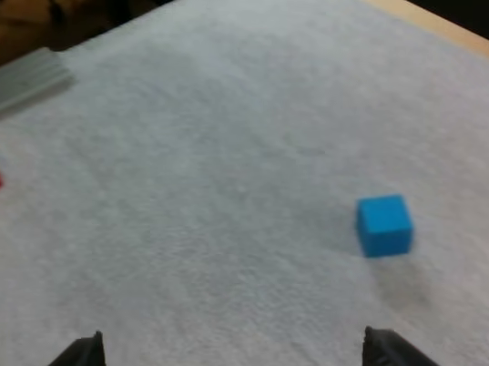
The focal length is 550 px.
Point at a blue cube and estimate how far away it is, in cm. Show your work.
Pixel: (384, 223)
Opposite edges: (381, 197), (388, 255)
Apparent size = sqrt((388 - 381)^2 + (255 - 197)^2) = 58 px
Actual size: about 5.3 cm
Depth = focal length * actual size / apparent size = 550 * 5.3 / 58 = 50.3 cm
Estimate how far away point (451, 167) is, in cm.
57.9
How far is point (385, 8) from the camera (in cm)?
77.8
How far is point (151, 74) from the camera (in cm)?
73.0
